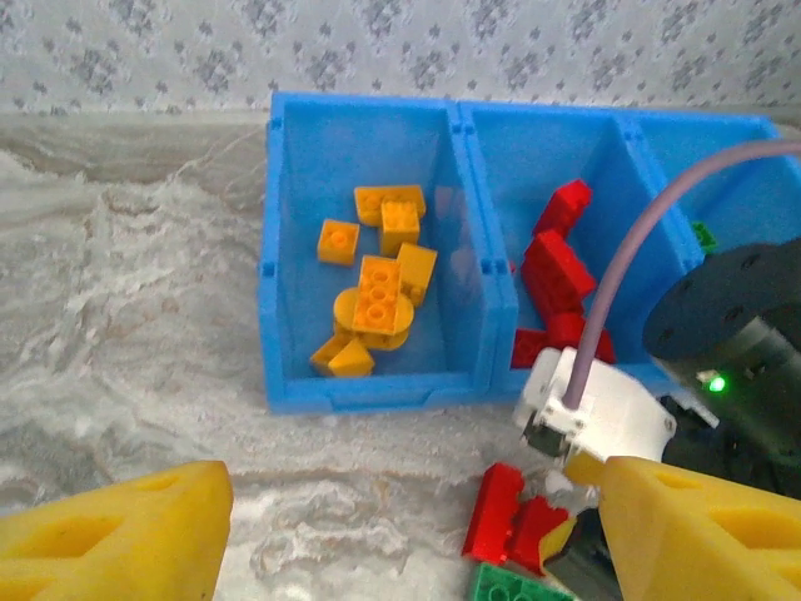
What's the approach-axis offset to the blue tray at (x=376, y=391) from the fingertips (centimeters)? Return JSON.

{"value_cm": 20.6}

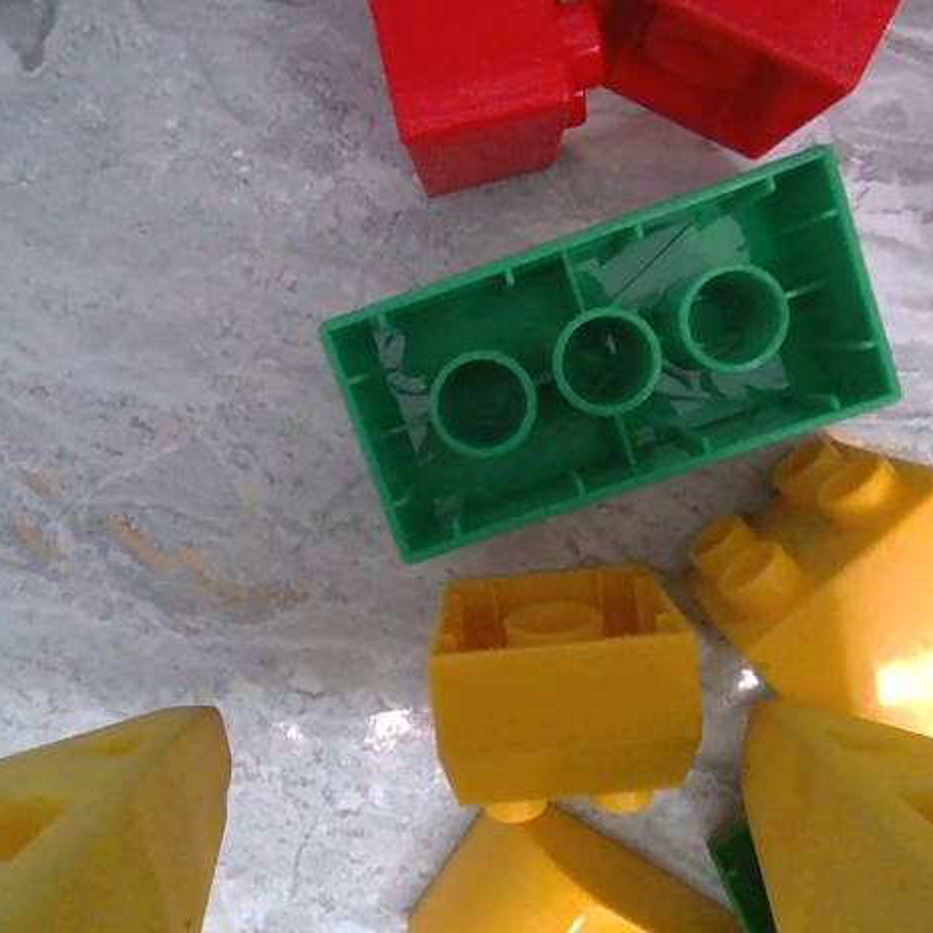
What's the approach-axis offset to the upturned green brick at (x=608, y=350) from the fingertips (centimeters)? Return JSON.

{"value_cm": 3.6}

